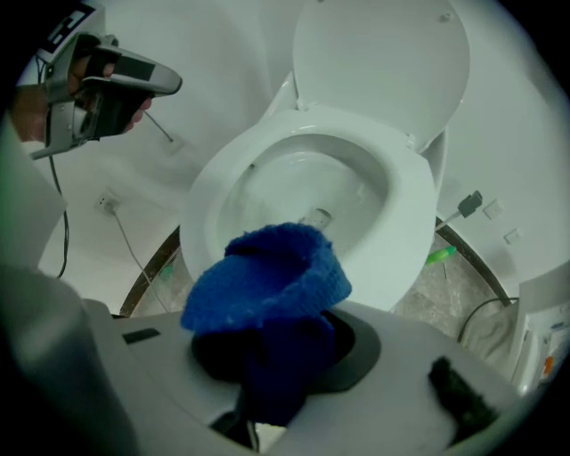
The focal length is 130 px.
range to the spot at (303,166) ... 33.9 cm
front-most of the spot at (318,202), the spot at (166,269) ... the spot at (318,202)
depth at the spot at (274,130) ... 24.5 cm
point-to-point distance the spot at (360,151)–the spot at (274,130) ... 18.3 cm
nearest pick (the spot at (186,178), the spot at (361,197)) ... the spot at (361,197)
